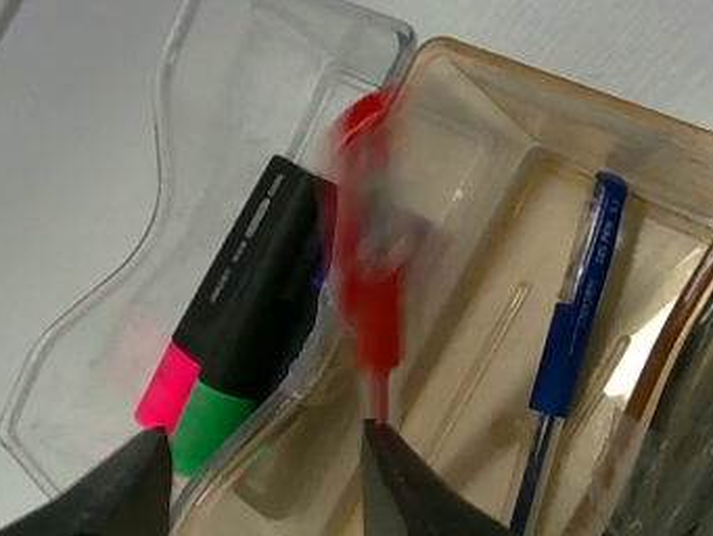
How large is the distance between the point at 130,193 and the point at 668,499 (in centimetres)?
23.1

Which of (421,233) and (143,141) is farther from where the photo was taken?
(143,141)

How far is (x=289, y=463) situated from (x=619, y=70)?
5.80 inches

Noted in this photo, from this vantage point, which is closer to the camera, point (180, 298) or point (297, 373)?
point (297, 373)

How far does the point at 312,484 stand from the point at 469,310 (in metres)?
0.074

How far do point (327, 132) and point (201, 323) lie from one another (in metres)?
0.077

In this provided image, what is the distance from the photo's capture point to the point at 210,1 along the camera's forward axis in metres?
0.330

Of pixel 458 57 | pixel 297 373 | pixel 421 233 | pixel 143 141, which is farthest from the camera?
pixel 143 141

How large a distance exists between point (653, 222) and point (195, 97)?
0.182 m

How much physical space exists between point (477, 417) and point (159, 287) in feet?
0.460

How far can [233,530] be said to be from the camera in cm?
23.9

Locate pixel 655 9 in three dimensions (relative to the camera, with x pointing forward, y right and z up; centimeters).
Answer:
(23.6, 8.0, 6.9)

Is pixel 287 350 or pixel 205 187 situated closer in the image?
pixel 287 350

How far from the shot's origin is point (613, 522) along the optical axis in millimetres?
172

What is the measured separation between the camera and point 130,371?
0.316 metres

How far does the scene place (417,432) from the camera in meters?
0.245

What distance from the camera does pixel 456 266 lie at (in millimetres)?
248

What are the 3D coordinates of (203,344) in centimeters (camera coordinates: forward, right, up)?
(26.7, -5.0, -2.5)

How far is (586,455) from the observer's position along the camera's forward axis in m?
0.214

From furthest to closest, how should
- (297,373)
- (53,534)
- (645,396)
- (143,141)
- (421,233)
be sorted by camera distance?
(143,141) → (421,233) → (297,373) → (645,396) → (53,534)

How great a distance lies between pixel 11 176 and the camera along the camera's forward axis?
15.05 inches

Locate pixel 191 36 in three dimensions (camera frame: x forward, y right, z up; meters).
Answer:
(0.333, -0.066, 0.091)

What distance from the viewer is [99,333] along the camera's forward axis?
330mm
